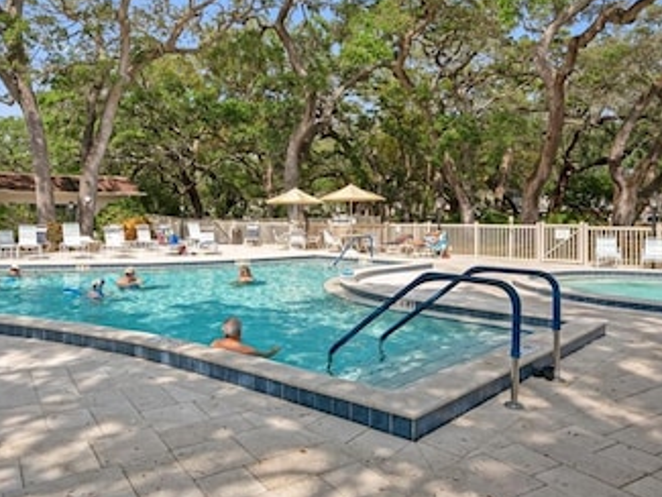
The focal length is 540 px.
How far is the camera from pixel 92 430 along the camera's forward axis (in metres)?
3.18

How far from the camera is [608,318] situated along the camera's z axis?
6.88 meters

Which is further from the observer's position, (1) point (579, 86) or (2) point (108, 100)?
(1) point (579, 86)

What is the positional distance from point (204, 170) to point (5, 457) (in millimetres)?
23396

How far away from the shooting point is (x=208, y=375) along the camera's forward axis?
168 inches

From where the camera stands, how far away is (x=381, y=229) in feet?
56.5

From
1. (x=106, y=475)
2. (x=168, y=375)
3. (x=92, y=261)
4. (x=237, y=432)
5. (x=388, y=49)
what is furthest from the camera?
(x=388, y=49)

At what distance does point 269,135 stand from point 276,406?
1790 cm

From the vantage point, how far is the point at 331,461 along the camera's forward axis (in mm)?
2921

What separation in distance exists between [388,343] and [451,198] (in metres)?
18.0

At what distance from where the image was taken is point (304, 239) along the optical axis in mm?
17334

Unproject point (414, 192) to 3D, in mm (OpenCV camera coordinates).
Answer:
(3797, -2743, 26297)

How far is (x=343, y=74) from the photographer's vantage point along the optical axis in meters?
19.5

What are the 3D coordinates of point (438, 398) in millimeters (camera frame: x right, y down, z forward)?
(632, 902, 3489)

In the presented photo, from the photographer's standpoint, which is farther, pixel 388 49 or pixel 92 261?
pixel 388 49

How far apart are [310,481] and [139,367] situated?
230 cm

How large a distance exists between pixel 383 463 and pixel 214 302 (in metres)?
7.16

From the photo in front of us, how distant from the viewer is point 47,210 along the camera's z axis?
1666cm

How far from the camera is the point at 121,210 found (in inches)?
885

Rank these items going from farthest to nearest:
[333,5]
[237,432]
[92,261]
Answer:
[333,5]
[92,261]
[237,432]

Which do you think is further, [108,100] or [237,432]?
[108,100]

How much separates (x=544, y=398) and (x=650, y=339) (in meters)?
2.50

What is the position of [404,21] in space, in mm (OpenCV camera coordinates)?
(2081, -6754, 15947)
